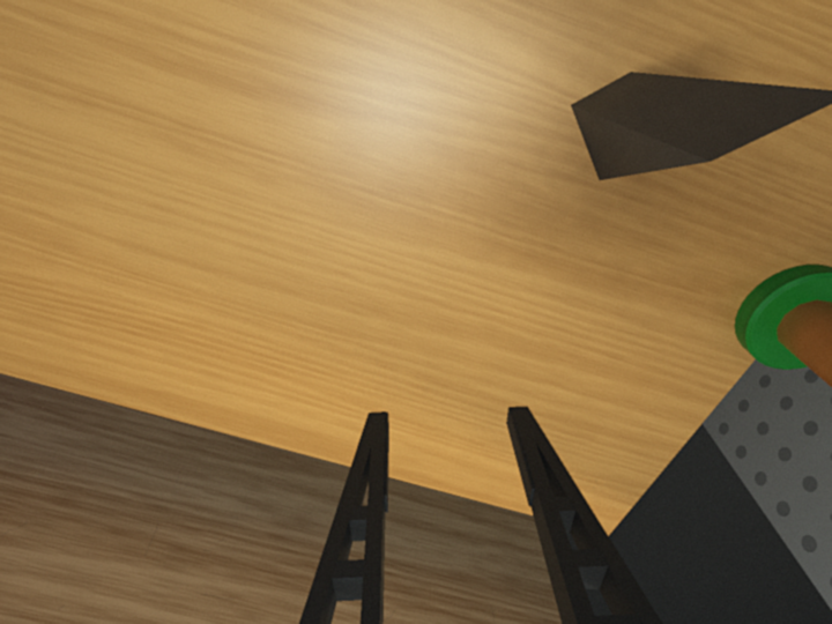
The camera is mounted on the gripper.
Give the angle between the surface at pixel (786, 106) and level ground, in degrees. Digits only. 90
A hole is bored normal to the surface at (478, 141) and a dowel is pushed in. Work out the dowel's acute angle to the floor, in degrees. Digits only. 90
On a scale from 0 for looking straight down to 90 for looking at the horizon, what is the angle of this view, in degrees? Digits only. 29
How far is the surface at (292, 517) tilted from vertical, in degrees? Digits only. 0
